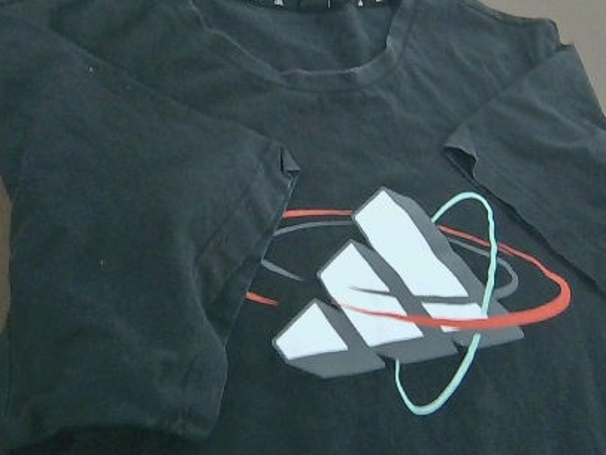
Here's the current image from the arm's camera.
Tell me the distance from the camera to point (557, 449). Roughly is fine. Reply in plain English. 412 millimetres from the camera.
What's the distance between point (229, 382) and point (557, 449)? Roughly is fine. Reply in plain English. Estimated: 201 millimetres.
In this image, which is closer: point (215, 314) or point (197, 61)? Reply in plain English. Closer: point (215, 314)
How far back from the lens is point (508, 393)? Roughly is fine. Reply in plain English. 416 millimetres or so.
Estimate depth: point (405, 376). Roughly is fine. Reply in plain English. Roughly 395 millimetres.
I'd like to know which is nearer the camera: point (229, 382) or point (378, 223). Reply in plain English. Point (229, 382) is nearer.
Please give distance of point (215, 314) from point (508, 393). Roughly is fine. Reply in plain English. About 181 millimetres.
What's the straight distance from point (378, 223) over to point (405, 376)? Roughly is fine. Reply in plain English. I'd say 97 millimetres.
